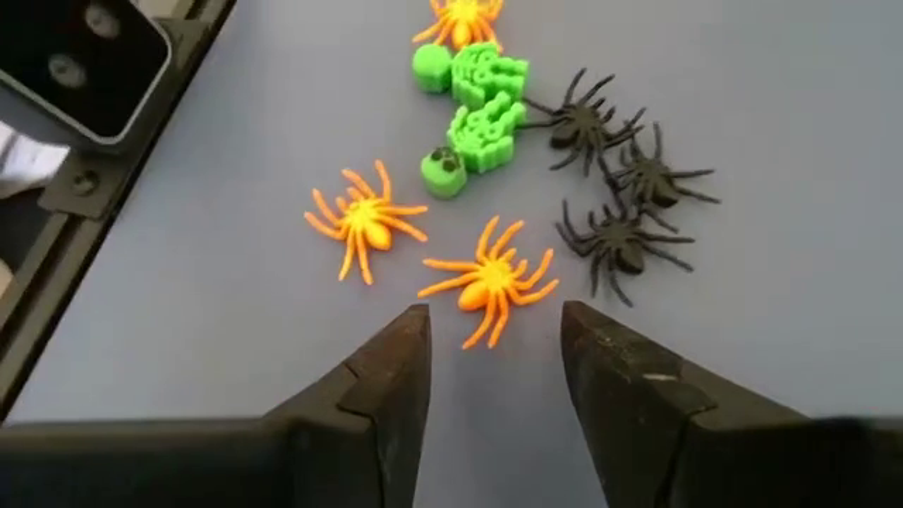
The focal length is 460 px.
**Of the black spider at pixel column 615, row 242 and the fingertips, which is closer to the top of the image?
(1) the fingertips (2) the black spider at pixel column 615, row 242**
2

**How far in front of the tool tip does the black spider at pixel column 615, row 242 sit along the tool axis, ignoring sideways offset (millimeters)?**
16 mm.

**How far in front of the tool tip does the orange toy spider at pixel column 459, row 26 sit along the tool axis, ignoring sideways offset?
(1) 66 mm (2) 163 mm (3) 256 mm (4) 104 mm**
1

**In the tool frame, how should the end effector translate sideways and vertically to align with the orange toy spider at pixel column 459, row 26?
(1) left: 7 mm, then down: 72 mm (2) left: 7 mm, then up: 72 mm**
2

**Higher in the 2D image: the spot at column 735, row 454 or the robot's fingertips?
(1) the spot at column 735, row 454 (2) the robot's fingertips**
2

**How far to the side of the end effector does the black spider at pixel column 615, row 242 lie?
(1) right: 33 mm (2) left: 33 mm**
1

